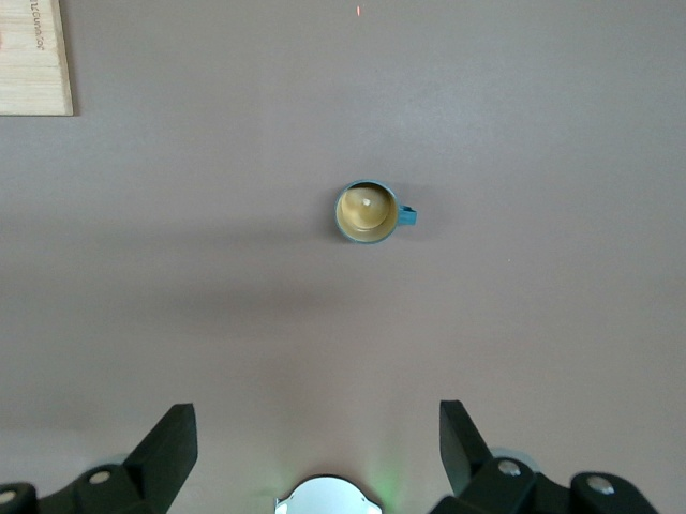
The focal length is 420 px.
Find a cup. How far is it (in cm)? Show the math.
Pixel: (370, 211)
Edge pixels: (338, 226), (396, 197)
Span in pixels = √((396 − 338)² + (226 − 197)²) = 65 px
True span ≈ 9.5 cm
Distance from the camera = focal length × true span ÷ span in pixels = 420 × 9.5 ÷ 65 = 61.4 cm
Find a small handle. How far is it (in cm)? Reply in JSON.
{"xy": [408, 214], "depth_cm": 59.8}
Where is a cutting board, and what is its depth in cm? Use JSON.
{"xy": [34, 75], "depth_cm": 59.4}
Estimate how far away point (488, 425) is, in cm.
69.2
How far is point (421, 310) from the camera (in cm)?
65.3
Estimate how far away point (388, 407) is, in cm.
69.4
